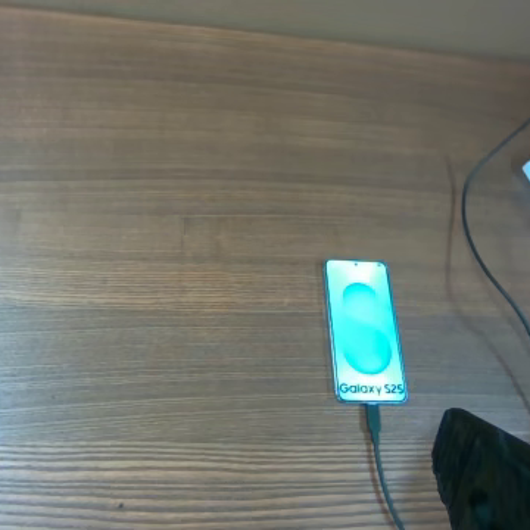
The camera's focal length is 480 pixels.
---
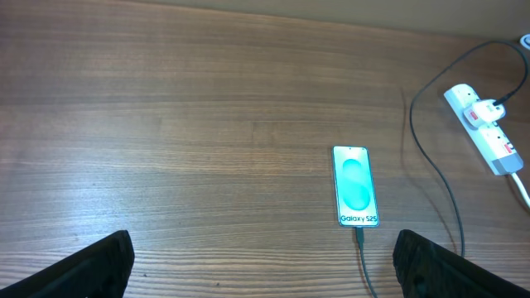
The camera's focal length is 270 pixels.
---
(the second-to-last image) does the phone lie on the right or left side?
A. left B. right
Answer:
B
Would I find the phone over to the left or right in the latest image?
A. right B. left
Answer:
A
